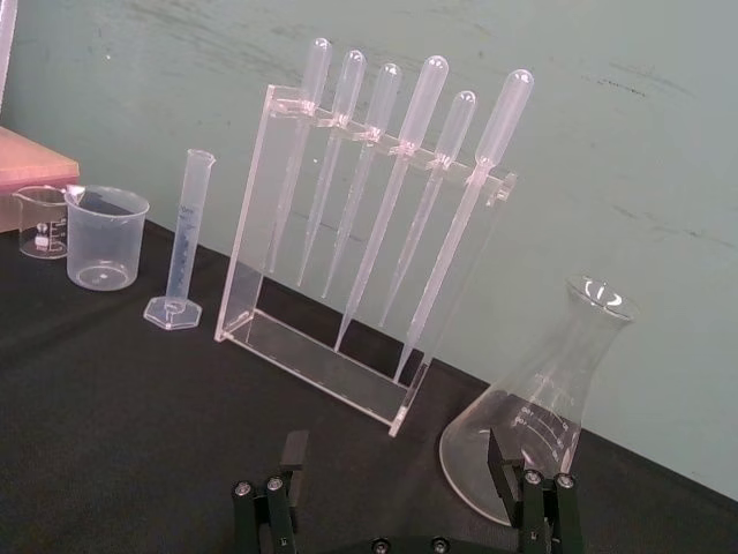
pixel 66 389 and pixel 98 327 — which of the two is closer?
pixel 66 389

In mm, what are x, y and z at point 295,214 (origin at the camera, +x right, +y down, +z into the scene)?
(-123, -111, 720)

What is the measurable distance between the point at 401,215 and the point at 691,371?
0.428 meters

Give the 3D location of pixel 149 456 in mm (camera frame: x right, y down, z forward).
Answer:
(-122, 94, 246)

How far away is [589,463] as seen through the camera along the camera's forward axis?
0.361m

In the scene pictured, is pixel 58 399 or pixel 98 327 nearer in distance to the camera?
pixel 58 399

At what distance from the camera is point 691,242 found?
1.762 feet

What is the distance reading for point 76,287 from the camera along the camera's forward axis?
34.8 cm

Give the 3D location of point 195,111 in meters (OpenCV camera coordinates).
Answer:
(-0.282, -0.274, 0.716)

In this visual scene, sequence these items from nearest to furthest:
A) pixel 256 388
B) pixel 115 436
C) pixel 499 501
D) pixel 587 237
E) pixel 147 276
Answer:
pixel 115 436
pixel 499 501
pixel 256 388
pixel 147 276
pixel 587 237

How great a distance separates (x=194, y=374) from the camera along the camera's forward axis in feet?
1.014

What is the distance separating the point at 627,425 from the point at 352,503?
1.743ft

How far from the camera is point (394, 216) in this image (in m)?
0.617

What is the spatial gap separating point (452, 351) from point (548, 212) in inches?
9.64

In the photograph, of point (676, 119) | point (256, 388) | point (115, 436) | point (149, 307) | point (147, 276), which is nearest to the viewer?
point (115, 436)

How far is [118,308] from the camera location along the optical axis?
13.46 inches

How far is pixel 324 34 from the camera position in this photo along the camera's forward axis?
60.9 centimetres

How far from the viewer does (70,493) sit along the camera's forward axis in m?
0.217

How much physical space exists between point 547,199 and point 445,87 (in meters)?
0.193

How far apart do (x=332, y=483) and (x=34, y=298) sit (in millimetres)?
250

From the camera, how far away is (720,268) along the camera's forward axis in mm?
535

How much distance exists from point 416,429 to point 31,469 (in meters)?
0.228

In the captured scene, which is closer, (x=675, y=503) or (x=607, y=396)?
(x=675, y=503)
